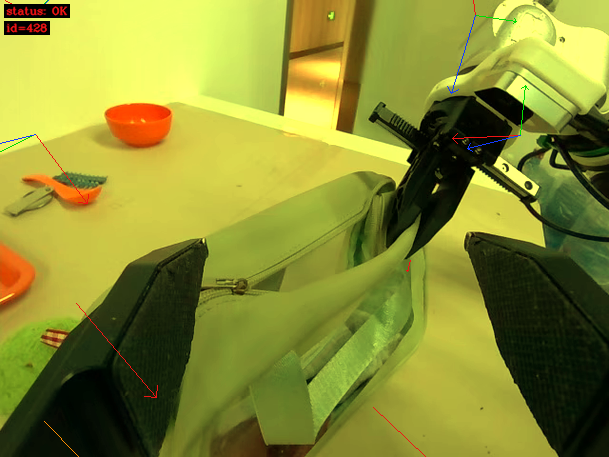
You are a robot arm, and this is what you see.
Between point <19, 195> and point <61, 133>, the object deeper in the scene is point <61, 133>.
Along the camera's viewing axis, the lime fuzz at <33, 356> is 0.28 m out.
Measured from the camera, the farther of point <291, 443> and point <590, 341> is point <291, 443>.
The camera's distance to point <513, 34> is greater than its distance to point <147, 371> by 0.16 m.
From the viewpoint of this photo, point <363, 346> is 0.27 m away.
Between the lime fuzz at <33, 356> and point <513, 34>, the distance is 0.40 m.
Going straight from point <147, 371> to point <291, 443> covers 0.16 m.
